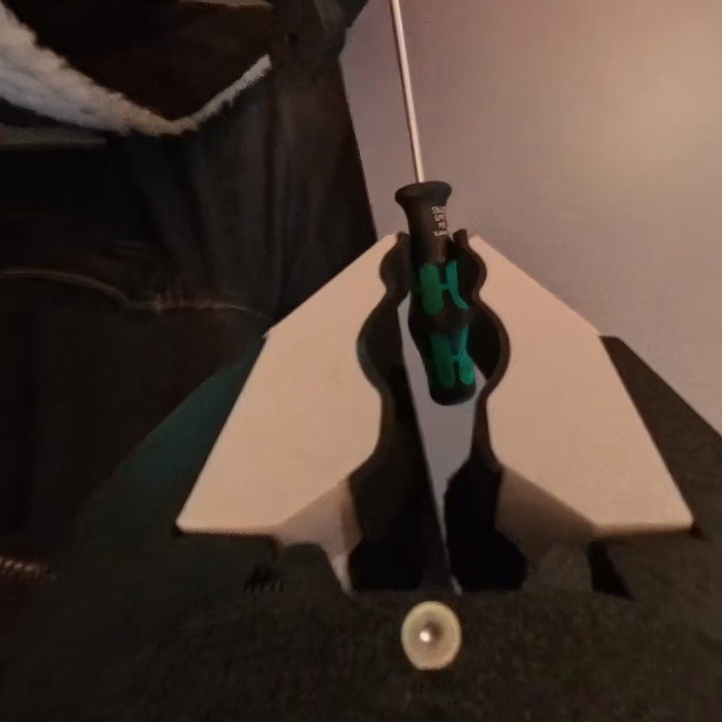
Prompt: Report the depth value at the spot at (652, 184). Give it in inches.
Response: 9.4 in.

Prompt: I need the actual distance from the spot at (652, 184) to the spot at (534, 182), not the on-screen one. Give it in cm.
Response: 6.4 cm.

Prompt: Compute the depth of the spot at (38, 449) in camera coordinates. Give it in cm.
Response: 25.6 cm.

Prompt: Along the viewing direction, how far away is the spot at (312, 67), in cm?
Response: 14.6 cm.

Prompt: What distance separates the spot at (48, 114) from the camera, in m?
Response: 0.234 m.

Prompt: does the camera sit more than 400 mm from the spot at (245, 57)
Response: No.

